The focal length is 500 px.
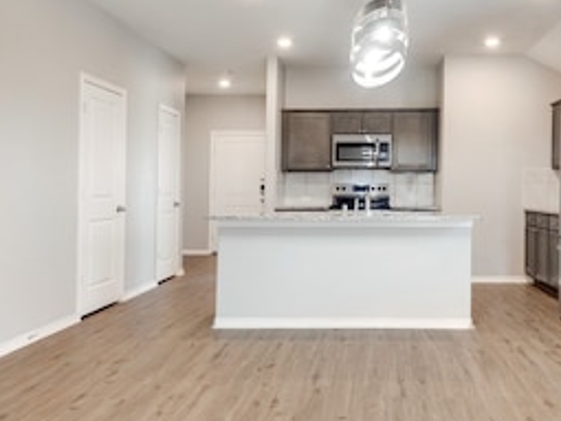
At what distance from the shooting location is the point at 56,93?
14.8ft

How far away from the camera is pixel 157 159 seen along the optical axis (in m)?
6.37

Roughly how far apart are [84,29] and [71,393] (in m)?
3.14

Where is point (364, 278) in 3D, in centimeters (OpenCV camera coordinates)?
(76, 58, 419)

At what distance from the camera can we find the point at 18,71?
4.11 metres

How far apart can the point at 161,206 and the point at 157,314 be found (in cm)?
190

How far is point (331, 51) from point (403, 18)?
3.40 meters

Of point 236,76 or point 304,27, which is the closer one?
point 304,27

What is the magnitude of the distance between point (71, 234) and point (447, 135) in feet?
13.3

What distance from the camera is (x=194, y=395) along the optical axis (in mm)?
3050

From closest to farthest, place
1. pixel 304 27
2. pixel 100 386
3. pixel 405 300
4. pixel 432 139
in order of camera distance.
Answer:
pixel 100 386 → pixel 405 300 → pixel 304 27 → pixel 432 139

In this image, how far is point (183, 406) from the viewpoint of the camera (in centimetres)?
291

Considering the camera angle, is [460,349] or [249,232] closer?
[460,349]

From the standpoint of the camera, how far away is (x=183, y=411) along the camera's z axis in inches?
112

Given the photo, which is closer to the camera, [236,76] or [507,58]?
[507,58]

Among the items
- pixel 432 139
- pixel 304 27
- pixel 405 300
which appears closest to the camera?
pixel 405 300

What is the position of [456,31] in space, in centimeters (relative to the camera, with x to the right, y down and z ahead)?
(191, -190, 497)

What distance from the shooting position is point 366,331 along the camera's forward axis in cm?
408

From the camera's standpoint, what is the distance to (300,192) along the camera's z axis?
7213 millimetres

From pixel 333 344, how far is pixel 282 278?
79 cm

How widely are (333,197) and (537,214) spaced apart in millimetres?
2783

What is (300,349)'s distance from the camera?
3.75 meters

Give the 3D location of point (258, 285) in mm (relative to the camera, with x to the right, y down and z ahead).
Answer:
(-106, 630, 4404)
